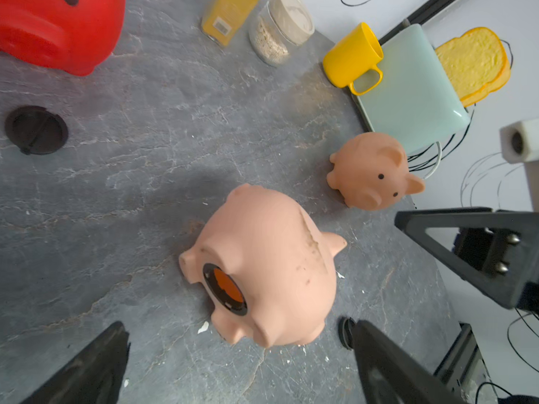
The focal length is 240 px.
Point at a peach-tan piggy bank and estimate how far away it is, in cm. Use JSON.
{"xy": [259, 257], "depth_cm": 15.5}
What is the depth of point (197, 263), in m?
0.186
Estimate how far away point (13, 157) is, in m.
0.167
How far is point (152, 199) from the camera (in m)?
0.217
